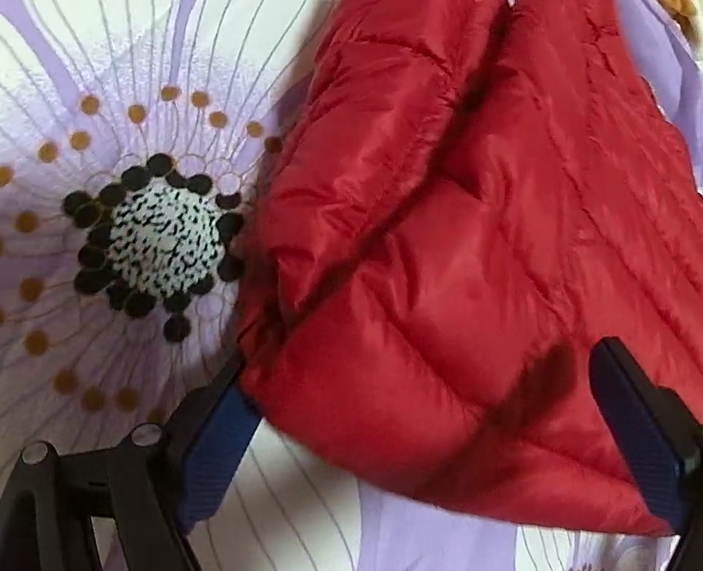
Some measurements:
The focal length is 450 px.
Along the camera's viewing axis, point (691, 31) is 380 mm out.
Point (237, 284) has a depth from the camera of 125 mm.
The estimated depth of point (233, 245) from the camera is 126 mm.
